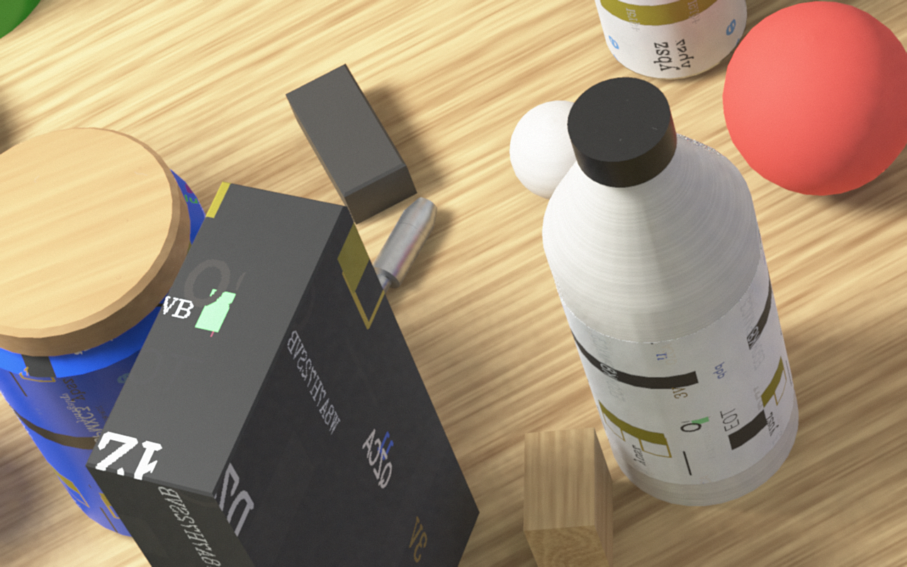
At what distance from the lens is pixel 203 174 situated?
3.408 ft

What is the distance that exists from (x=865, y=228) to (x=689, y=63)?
0.305 ft

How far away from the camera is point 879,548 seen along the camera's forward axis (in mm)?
894

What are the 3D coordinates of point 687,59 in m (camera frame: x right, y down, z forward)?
(0.085, -0.081, 1.002)

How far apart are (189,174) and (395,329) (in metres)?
0.23

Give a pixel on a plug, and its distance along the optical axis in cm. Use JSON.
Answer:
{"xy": [404, 243], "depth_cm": 98.7}

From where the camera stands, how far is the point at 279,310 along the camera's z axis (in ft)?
2.52

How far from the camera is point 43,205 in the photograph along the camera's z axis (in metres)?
0.87

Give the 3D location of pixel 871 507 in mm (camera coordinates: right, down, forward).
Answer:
(136, 73, 903)

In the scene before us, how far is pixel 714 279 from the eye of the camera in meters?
0.82

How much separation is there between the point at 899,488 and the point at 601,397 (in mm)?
105

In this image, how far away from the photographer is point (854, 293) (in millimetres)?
949

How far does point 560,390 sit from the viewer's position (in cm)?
95.3

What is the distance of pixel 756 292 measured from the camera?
843mm

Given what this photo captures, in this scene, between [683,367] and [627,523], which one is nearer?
[683,367]

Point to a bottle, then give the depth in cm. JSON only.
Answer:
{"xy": [669, 300], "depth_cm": 81.7}

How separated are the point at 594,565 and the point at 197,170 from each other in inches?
9.41

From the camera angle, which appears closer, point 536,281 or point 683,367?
point 683,367
